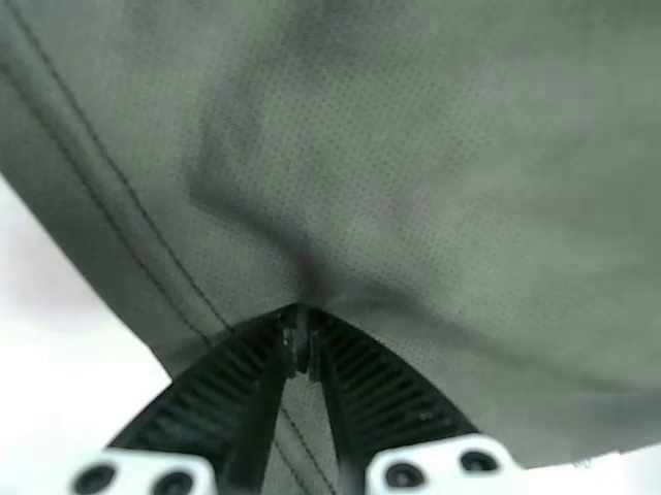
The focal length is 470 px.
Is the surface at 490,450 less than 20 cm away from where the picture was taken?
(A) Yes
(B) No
A
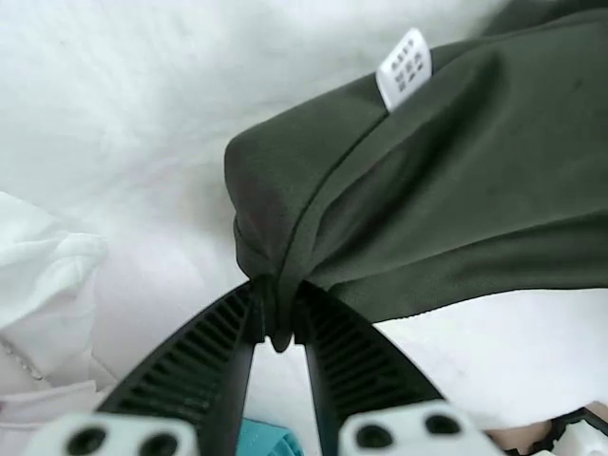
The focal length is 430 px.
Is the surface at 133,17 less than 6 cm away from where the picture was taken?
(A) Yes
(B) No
B
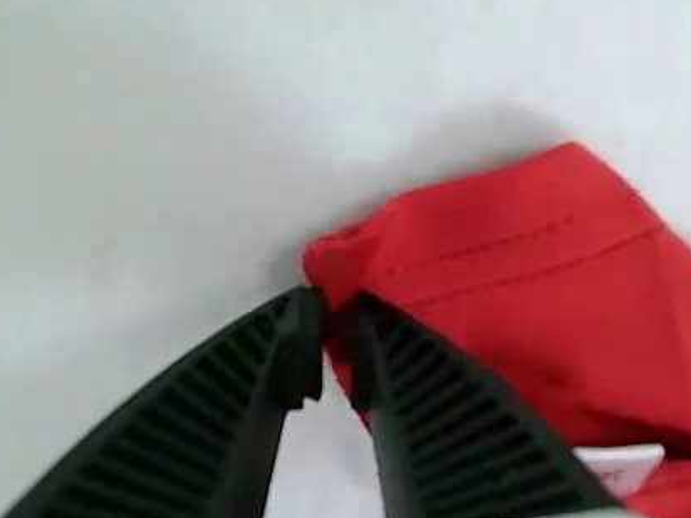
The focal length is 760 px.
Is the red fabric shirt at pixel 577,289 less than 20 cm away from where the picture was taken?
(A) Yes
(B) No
A
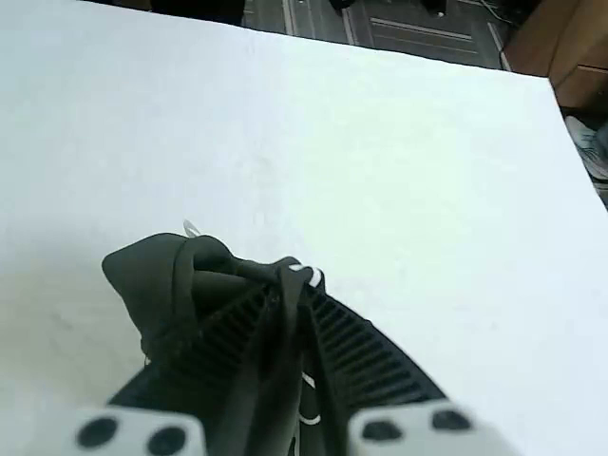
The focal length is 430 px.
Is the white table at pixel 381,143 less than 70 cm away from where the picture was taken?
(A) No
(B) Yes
B
